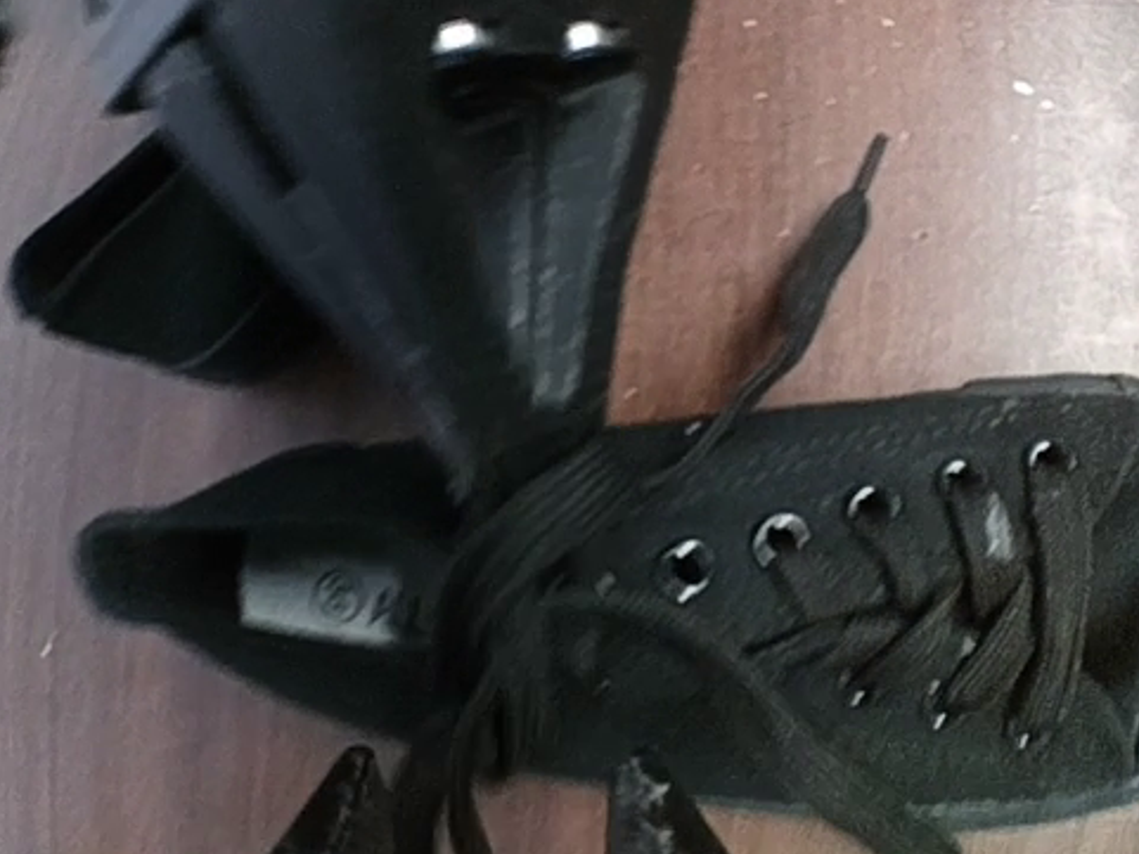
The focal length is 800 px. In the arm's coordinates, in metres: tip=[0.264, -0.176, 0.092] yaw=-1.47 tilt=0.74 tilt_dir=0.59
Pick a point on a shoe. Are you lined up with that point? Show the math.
Shoe: pixel (908, 620)
Where the gripper would land if lowered straight down: (569, 736)
Gap right in the image ≈ 0.054 m
Gap up in the image ≈ 0.018 m
Image right, in the arm's axes = (cos(yaw), sin(yaw)) = (cos(-1.47), sin(-1.47)) = (0.101, -0.995)
Image up, in the arm's axes = (-sin(yaw), cos(yaw)) = (0.995, 0.101)
Move = gap right · image right + gap up · image up = 0.054 · (0.101, -0.995) + 0.018 · (0.995, 0.101) = (0.023, -0.052) m
Goal = tip + move = (0.264, -0.176) + (0.023, -0.052) = (0.287, -0.228) m
Length of the move = √(0.023² + (-0.052)²) = 0.057 m
Lined up (within 0.02 m)? 0.057 ≥ 0.02, so no
